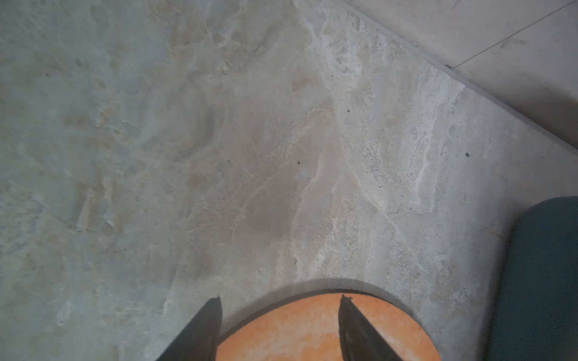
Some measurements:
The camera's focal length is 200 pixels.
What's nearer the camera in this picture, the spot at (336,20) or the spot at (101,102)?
the spot at (101,102)

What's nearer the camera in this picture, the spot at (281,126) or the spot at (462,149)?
the spot at (281,126)

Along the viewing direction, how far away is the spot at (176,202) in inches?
4.1in

